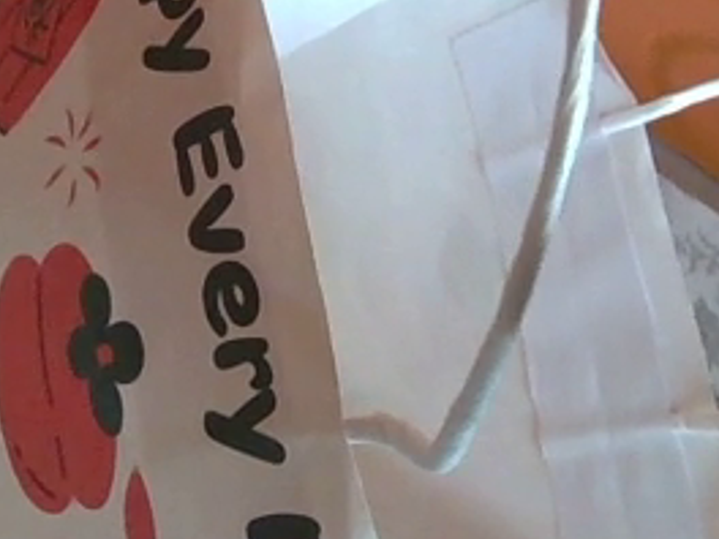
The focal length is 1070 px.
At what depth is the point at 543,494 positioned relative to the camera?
0.954 ft

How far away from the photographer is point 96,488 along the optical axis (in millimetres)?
214

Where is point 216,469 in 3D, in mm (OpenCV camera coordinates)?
(-25, 34, 191)

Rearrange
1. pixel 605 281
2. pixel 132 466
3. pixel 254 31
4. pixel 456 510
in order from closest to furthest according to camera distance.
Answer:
pixel 254 31
pixel 132 466
pixel 605 281
pixel 456 510

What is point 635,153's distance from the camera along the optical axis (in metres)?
0.278

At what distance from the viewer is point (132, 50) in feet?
0.675

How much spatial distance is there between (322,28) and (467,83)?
0.052 m

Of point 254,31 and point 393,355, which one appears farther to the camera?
point 393,355

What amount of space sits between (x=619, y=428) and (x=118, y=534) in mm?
130

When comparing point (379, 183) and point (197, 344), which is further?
point (379, 183)

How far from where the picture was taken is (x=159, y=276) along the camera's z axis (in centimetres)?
20.0

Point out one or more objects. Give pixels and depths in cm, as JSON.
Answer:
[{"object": "bag", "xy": [241, 374], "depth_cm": 18.7}]

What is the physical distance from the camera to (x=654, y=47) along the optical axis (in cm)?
79.9

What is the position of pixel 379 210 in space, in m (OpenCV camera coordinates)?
(0.006, -0.019, 0.334)

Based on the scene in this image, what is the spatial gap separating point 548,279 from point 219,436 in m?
0.129

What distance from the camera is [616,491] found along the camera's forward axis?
0.910 ft

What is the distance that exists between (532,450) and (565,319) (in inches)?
1.41

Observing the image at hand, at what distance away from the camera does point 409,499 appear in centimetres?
31.5
